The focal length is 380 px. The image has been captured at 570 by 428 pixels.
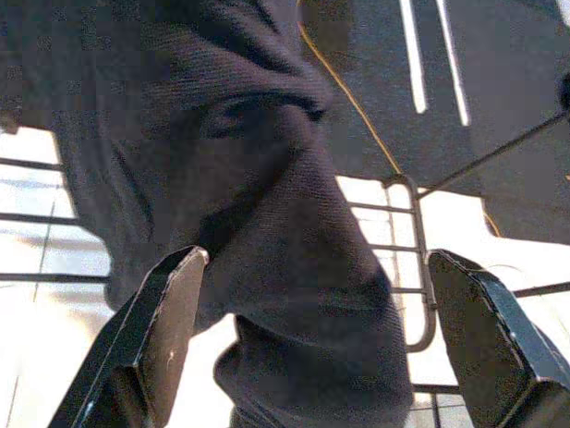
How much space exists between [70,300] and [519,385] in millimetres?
825

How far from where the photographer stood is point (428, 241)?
1.00 m

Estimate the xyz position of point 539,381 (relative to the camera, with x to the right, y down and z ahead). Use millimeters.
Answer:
(44, 29, 64)

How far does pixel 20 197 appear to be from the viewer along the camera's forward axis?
0.76 meters

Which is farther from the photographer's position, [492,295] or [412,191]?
[412,191]

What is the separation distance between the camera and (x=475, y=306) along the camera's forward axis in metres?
0.08

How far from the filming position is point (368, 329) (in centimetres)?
11.7

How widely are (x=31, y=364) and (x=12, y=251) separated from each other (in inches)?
8.47

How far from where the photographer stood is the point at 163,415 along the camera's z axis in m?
0.08

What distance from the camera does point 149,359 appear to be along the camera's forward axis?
0.228 feet

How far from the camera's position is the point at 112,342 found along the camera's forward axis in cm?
6.8

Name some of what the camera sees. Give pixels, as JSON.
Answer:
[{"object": "dark cloth", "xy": [271, 224]}]

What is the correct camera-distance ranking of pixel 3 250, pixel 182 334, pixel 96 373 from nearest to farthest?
pixel 96 373 → pixel 182 334 → pixel 3 250

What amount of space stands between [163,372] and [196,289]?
0.03 m

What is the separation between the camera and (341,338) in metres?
0.12

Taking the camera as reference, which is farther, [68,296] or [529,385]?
[68,296]

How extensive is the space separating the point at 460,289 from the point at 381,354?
3.8cm

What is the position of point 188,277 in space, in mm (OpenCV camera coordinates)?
(-24, 16, 95)
